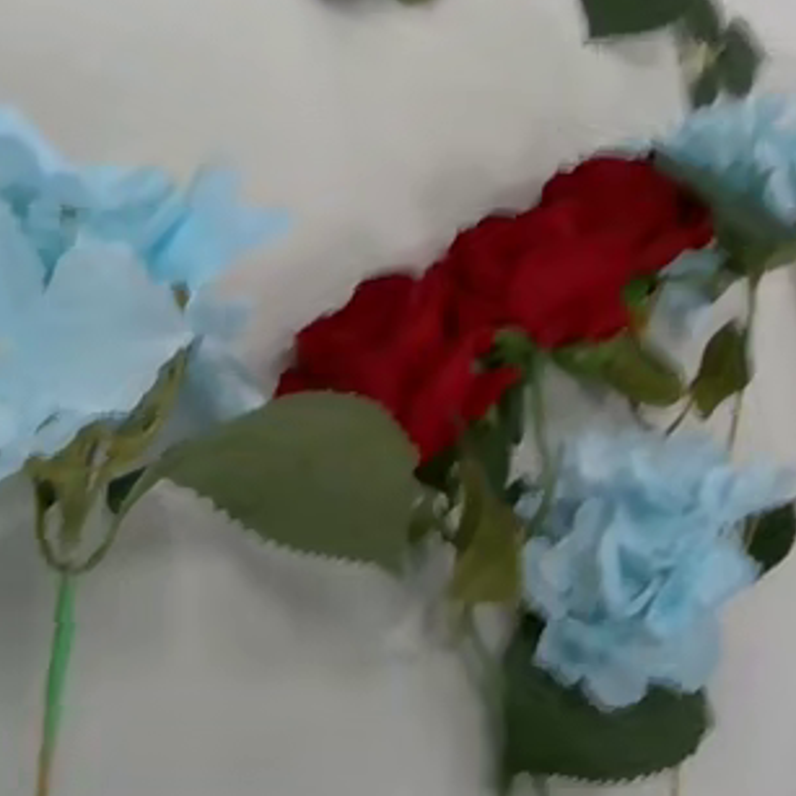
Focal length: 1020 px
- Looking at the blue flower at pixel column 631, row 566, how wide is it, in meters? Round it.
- 0.08 m
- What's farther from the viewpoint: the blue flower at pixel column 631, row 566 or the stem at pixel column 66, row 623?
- the blue flower
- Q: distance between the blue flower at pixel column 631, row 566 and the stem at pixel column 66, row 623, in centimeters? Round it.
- 23 cm
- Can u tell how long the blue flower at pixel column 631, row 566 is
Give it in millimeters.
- 127 mm
